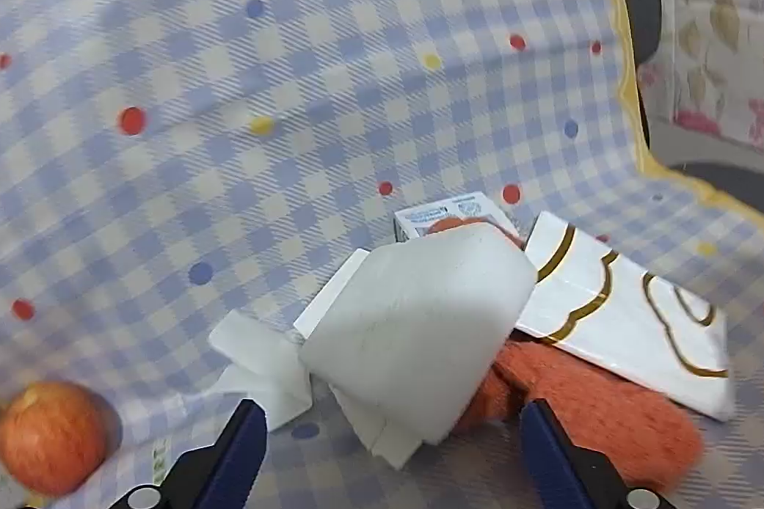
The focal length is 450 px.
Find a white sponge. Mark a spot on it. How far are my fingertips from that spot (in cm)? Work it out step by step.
Where the fingertips would meet: at (391, 411), depth ≈ 13.1 cm
White sponge: at (417, 325), depth ≈ 14.0 cm
Ahead = object depth − fingertip depth = 14.0 − 13.1 = 0.9 cm
Right of the fingertips ≈ 0.8 cm
Down from the fingertips ≈ -2.5 cm
Distance = √(ahead² + right² + down²) = √(0.9² + 0.8² + (-2.5)²) = 2.8 cm
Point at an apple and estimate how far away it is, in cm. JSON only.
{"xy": [51, 434], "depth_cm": 20.3}
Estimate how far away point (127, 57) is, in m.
0.178
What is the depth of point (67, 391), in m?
0.231
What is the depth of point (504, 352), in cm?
16.6
